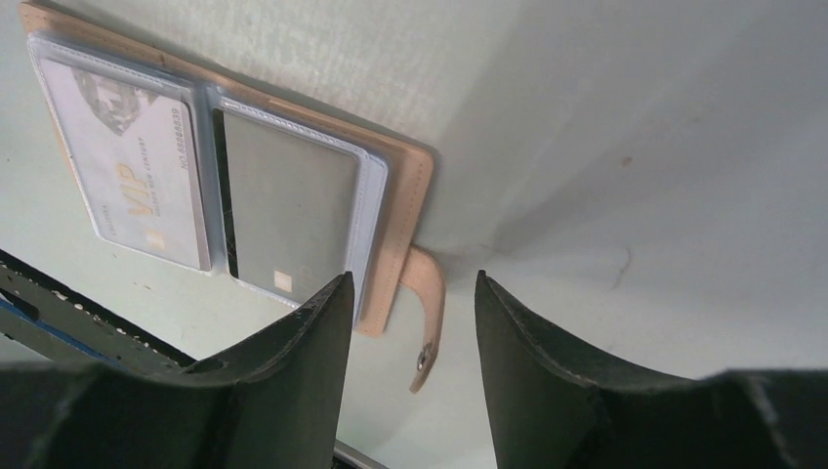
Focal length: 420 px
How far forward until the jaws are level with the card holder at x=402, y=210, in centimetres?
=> 2 centimetres
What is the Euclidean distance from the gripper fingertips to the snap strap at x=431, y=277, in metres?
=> 0.02 metres
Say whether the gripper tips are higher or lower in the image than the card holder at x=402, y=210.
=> lower
